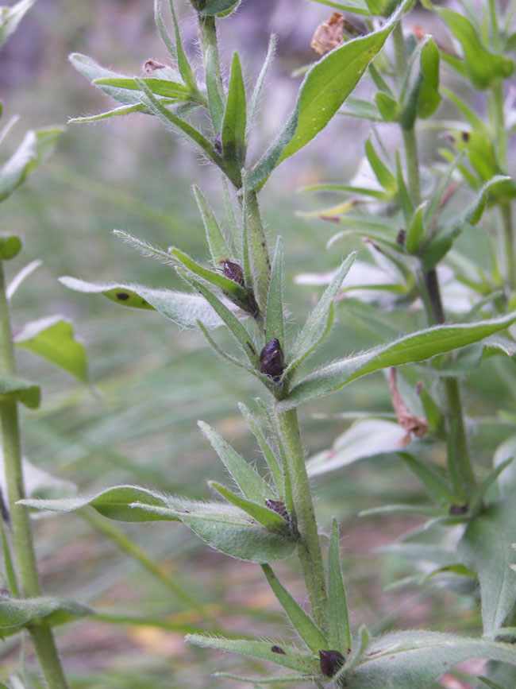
From the camera's viewpoint, the closer of the upright stem @ (437,307) and the narrow pointed leaf @ (153,300) is the narrow pointed leaf.
The real-world distance between the upright stem @ (437,307) and the narrow pointed leaf @ (153,300) is approximately 3.7 centimetres.
